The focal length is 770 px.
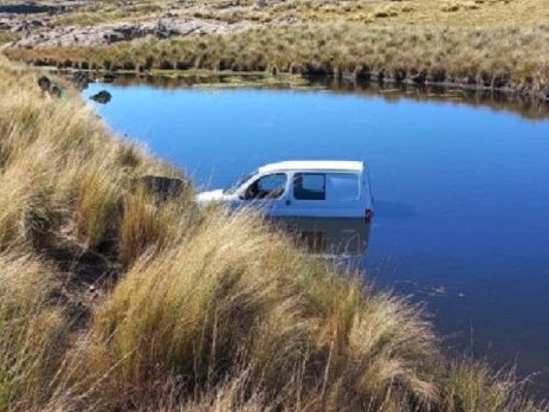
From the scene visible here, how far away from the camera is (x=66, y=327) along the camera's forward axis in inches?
200

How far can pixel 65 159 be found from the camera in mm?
10187

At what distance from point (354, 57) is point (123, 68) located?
51.0ft

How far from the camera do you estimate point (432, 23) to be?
65747mm

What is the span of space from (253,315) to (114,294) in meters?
1.06

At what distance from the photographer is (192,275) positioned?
215 inches

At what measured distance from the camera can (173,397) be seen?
178 inches

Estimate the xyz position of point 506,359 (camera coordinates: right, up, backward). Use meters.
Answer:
(2.85, -1.88, -9.66)

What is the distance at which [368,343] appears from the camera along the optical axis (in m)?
6.48

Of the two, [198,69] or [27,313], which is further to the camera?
[198,69]

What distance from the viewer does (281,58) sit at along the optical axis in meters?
46.7

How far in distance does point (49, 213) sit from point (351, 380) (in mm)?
3640

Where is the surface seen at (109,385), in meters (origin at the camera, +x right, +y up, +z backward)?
(-0.97, -1.05, -4.43)

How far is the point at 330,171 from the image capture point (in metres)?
14.5

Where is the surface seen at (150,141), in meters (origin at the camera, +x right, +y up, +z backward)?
(-3.84, 2.00, -23.54)

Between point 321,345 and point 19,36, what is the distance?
7273 cm

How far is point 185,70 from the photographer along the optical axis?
48.2 metres

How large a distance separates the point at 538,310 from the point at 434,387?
5250 millimetres

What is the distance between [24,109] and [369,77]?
32.0m

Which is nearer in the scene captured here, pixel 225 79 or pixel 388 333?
pixel 388 333

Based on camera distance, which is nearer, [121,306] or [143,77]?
[121,306]

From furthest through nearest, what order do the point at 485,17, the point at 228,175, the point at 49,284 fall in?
the point at 485,17, the point at 228,175, the point at 49,284

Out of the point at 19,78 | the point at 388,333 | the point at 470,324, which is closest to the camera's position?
the point at 388,333
